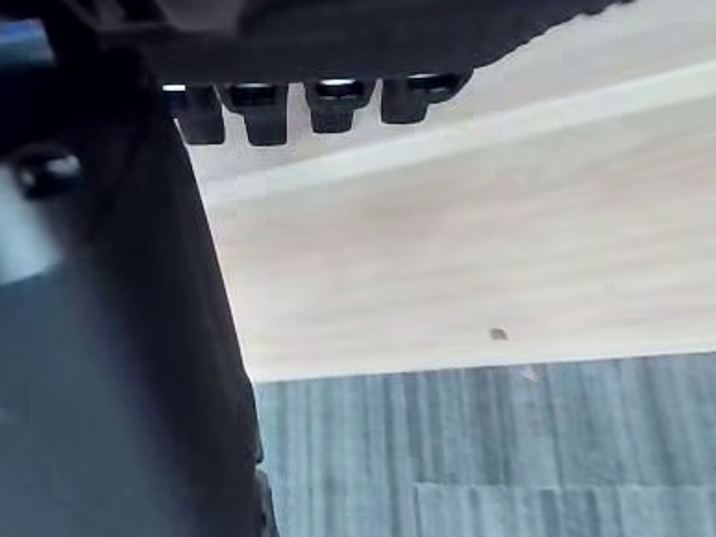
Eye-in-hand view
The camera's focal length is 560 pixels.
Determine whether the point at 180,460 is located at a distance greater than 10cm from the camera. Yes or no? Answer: No
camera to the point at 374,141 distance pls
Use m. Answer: It's roughly 0.186m from the lens.
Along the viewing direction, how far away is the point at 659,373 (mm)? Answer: That's 577mm.
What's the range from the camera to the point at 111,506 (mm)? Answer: The depth is 62mm.
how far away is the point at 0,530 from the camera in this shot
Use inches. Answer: Estimated at 2.4in.
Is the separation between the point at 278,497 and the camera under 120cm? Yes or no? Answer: Yes
